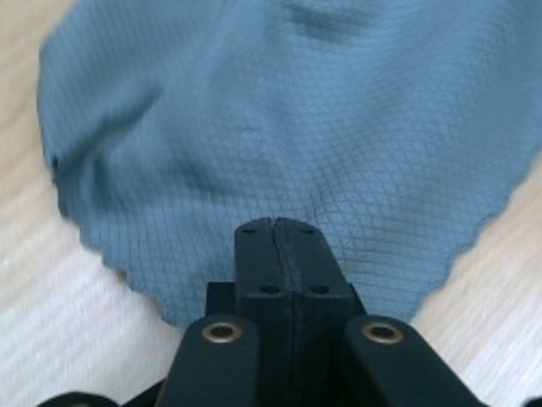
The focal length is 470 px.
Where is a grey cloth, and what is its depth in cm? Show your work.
Pixel: (334, 100)
Edge pixels: (46, 148), (538, 148)
Size in pixels = 538 - 46 = 492 px
Physical size: about 15.3 cm
Distance from the camera = focal length * physical size / size in pixels = 470 * 15.3 / 492 = 14.6 cm
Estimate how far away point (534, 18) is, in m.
0.159
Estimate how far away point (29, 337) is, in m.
0.130
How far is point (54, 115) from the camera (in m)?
0.152
